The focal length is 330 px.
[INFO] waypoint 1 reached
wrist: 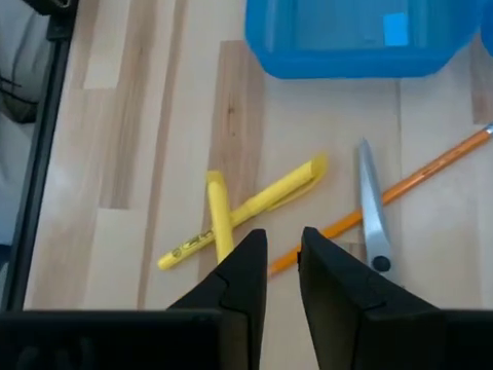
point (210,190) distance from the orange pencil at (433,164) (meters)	0.142
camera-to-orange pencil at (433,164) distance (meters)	0.207
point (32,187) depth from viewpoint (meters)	0.277
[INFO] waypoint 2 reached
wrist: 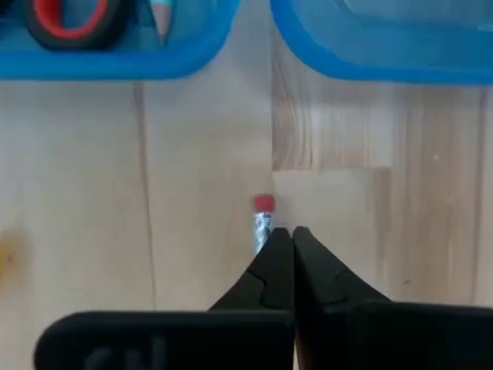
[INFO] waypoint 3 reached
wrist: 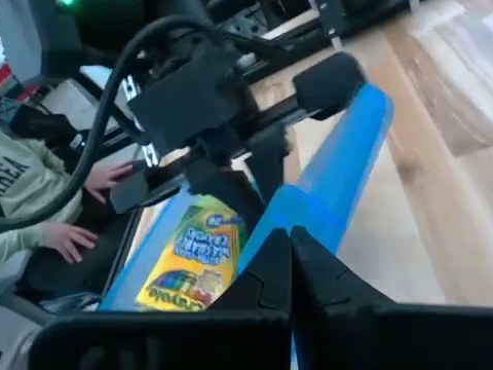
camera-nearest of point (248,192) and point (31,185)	point (248,192)
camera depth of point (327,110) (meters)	0.237
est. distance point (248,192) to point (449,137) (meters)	0.185
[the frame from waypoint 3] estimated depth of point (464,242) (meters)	0.218
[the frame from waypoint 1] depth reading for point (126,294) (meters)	0.239
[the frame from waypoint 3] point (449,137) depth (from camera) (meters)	0.280
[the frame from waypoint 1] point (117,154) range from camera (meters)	0.265
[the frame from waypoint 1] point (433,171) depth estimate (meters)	0.207
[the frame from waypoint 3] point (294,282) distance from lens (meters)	0.082
